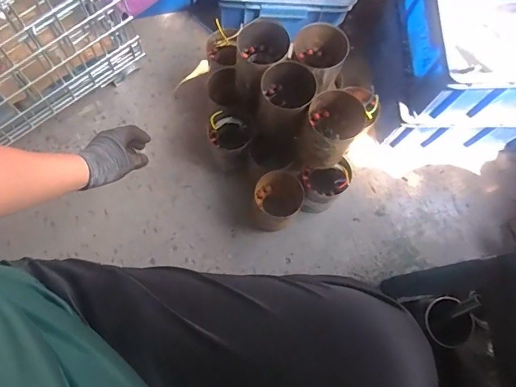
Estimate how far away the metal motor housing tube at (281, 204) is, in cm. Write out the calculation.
Edges: (277, 169), (277, 230)
Actual size ≈ 12.5 cm
Size in pixels = 230 − 169 = 61 px
Focal length ≈ 400 px
Depth = focal length × actual size / size in pixels = 400 × 12.5 / 61 = 82.0 cm
